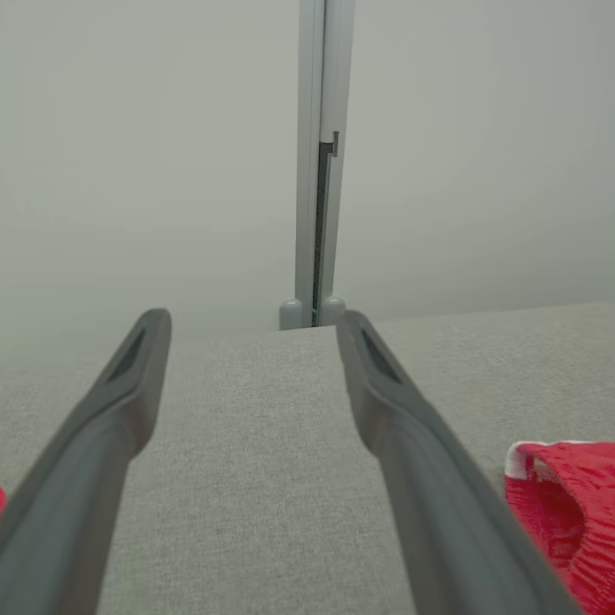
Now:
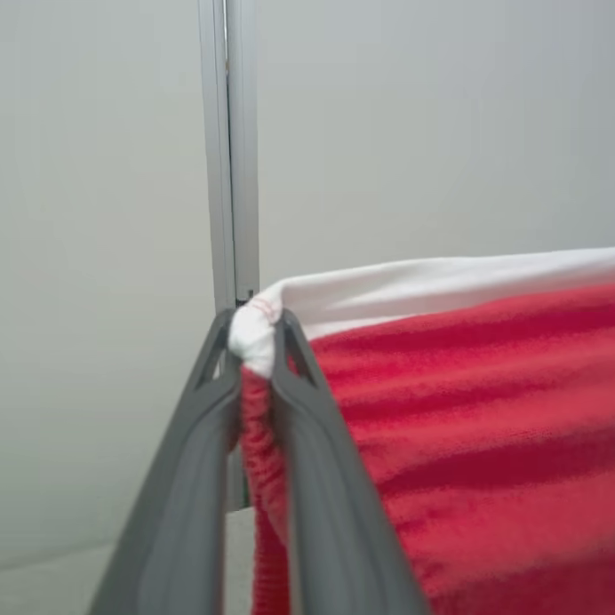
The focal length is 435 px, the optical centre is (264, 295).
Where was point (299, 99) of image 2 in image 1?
out of view
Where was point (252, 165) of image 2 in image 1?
out of view
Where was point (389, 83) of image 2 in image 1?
out of view
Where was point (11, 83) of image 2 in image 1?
out of view
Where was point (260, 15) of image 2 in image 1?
out of view
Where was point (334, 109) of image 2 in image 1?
out of view
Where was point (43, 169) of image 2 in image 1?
out of view
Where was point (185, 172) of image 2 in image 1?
out of view
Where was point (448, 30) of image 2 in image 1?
out of view
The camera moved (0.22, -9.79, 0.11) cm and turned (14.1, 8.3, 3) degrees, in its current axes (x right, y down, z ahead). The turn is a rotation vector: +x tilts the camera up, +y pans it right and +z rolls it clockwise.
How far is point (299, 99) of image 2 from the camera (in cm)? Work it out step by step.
Same point in image 1: out of view, so can't triangulate
Depth by eye ~ 58.2 cm
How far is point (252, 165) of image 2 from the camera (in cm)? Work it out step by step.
Same point in image 1: out of view, so can't triangulate
Depth by eye ~ 58.9 cm
